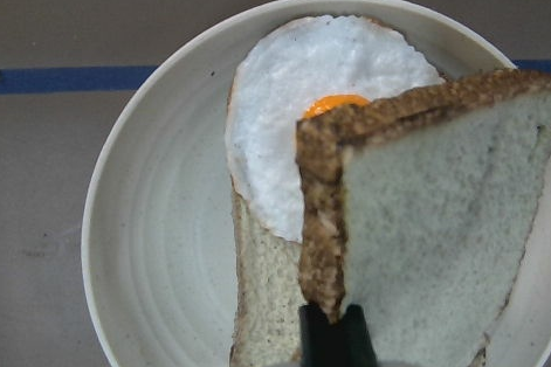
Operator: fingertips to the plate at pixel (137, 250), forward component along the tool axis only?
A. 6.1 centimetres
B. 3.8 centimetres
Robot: A
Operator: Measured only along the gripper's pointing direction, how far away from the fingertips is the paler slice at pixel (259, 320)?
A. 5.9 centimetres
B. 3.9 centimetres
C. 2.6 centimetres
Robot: A
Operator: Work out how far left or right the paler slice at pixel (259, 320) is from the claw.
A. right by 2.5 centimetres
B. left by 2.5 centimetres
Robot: B
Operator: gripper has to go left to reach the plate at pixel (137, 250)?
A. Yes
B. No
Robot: A
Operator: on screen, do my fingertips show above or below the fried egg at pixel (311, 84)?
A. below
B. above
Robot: A
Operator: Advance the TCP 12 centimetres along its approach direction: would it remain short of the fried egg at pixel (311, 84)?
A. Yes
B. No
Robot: B
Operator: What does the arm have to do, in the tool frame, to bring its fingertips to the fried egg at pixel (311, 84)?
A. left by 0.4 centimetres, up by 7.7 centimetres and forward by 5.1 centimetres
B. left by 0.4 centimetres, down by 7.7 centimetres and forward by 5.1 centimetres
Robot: A
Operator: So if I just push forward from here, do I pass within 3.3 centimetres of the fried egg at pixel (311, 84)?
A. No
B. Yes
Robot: A
